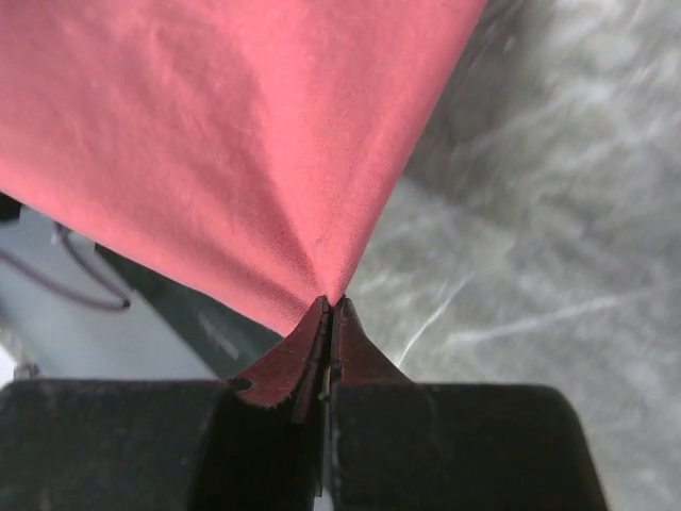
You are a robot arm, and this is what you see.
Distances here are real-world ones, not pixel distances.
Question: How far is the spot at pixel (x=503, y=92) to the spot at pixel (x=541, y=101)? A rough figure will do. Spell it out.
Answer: Two centimetres

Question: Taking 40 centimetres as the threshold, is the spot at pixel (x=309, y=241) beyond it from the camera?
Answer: No

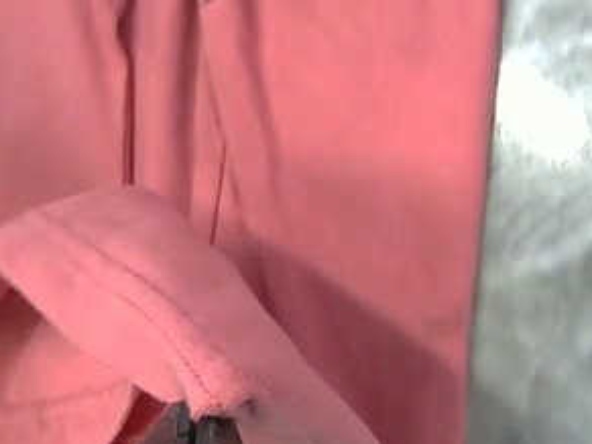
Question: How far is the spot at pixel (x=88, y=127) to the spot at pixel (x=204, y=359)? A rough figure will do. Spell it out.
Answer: Seventeen centimetres

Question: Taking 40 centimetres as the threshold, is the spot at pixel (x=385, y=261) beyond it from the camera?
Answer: No

